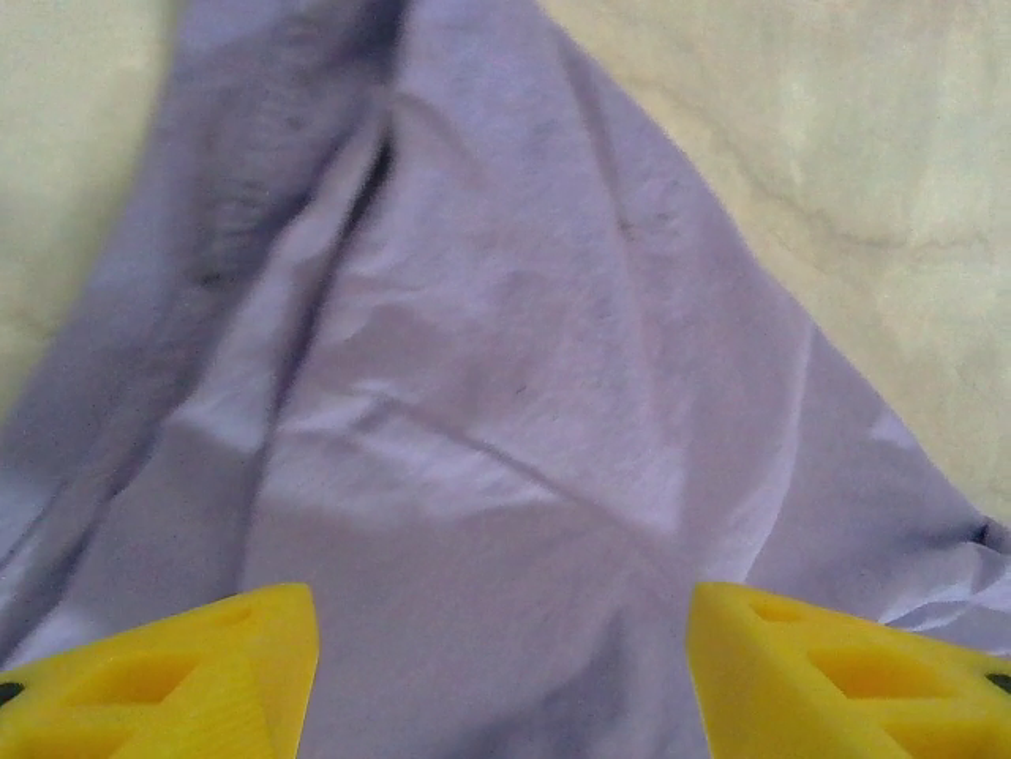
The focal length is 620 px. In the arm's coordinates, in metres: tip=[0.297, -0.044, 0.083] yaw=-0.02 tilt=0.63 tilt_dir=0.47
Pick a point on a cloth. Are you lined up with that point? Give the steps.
Cloth: at (422, 343)
Going straight down, the gripper lands at: (352, 493)
Offset right in the image: about 0.018 m
Offset up in the image: about 0.033 m
Image right, in the arm's axes = (cos(yaw), sin(yaw)) = (cos(-0.02), sin(-0.02)) = (1.000, -0.020)
Image up, in the arm's axes = (-sin(yaw), cos(yaw)) = (0.020, 1.000)
Move = offset right * image right + offset up * image up = 0.018 * (1.000, -0.020) + 0.033 * (0.020, 1.000) = (0.019, 0.033) m
New position = tip + move = (0.297, -0.044) + (0.019, 0.033) = (0.316, -0.011) m
Length of the move = sqrt(0.019^2 + 0.033^2) = 0.038 m
Lined up (within 0.02 m)? 0.038 >= 0.02, so no
